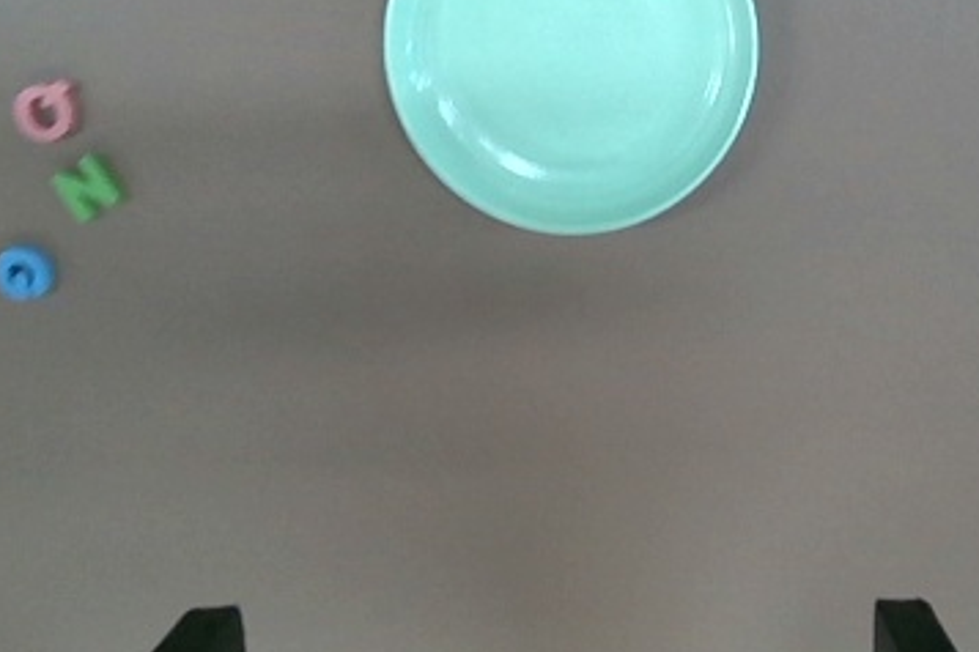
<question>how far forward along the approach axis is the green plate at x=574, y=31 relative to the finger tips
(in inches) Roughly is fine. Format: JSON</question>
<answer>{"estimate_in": 17}</answer>
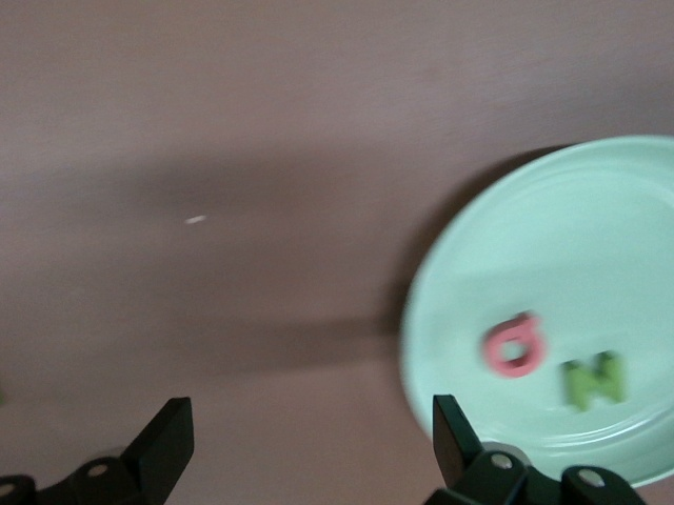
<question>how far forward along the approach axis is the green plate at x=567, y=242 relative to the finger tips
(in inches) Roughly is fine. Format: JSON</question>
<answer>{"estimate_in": 2}</answer>
